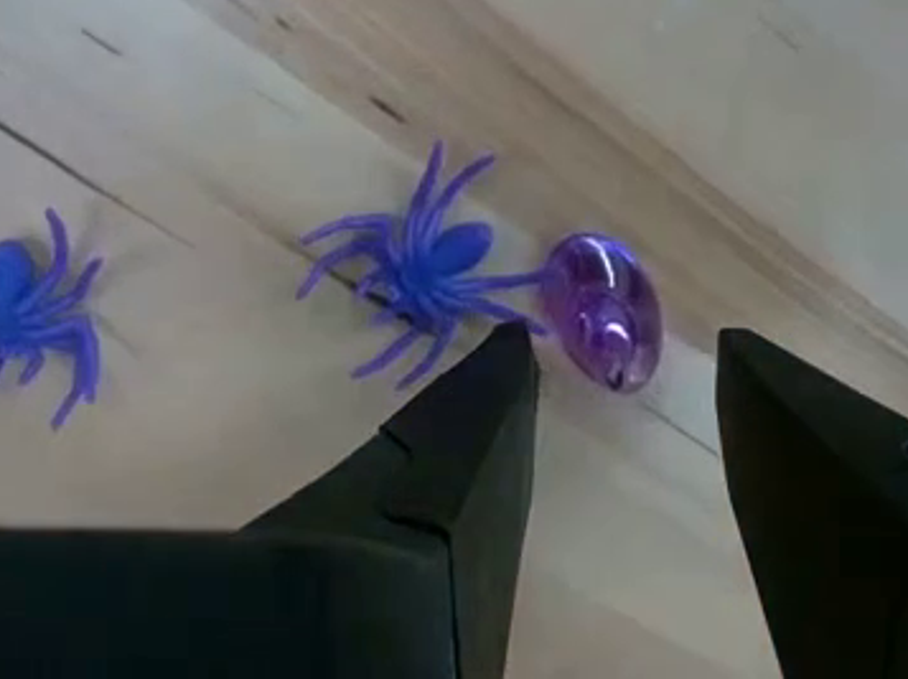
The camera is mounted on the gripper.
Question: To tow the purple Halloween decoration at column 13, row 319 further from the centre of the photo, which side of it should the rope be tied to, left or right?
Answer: left

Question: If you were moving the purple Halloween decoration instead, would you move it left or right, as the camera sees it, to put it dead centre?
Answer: right

